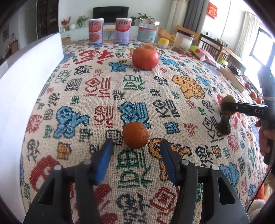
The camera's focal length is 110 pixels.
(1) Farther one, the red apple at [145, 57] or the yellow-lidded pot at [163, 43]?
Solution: the yellow-lidded pot
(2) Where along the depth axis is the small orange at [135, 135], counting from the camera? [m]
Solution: 0.106 m
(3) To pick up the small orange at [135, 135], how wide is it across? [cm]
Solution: 2.7 cm
